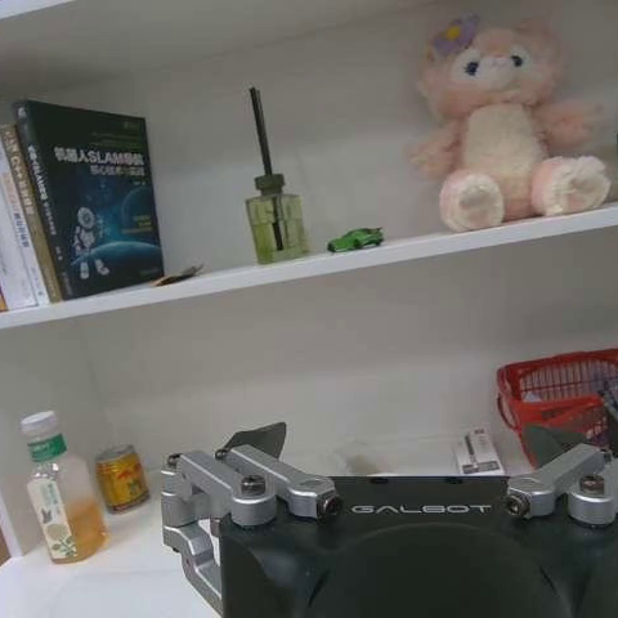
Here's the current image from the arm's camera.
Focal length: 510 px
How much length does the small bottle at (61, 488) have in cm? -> Approximately 20.6 centimetres
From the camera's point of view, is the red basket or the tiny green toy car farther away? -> The red basket
